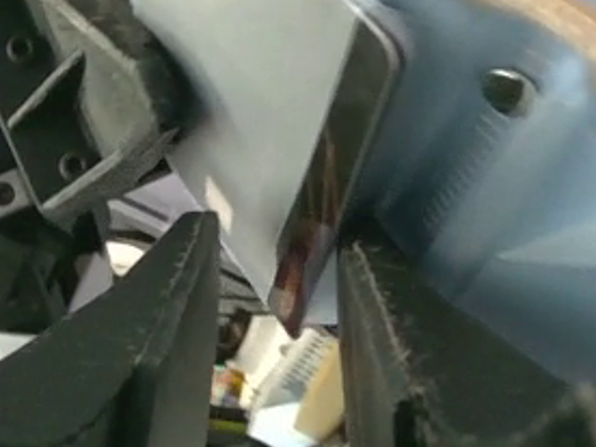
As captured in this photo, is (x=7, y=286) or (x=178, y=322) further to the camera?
(x=7, y=286)

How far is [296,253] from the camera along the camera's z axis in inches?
5.89

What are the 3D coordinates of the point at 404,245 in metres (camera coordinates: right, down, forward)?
(0.015, 0.003, 0.133)

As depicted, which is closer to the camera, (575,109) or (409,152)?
(575,109)

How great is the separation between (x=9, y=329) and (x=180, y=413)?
27.6 centimetres

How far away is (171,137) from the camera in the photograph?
0.166 meters

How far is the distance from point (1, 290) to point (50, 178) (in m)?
0.150

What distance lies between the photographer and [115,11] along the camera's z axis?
158 millimetres

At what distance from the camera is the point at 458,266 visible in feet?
0.412

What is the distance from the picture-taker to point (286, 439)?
0.514 m

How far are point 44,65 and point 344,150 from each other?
11.3 centimetres

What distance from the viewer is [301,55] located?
11.8cm

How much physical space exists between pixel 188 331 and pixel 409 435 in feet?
0.147

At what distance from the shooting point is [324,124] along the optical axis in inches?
4.81

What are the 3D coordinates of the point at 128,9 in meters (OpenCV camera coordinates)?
(-0.029, -0.037, 0.157)

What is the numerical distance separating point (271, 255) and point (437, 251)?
38mm

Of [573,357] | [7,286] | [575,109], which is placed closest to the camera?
[575,109]

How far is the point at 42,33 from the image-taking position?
0.211m

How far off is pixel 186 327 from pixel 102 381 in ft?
0.089

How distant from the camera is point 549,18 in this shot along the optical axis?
93mm

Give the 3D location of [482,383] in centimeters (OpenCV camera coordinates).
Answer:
(1.6, 1.4, 8.2)

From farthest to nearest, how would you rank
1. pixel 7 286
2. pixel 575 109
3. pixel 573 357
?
pixel 7 286
pixel 573 357
pixel 575 109
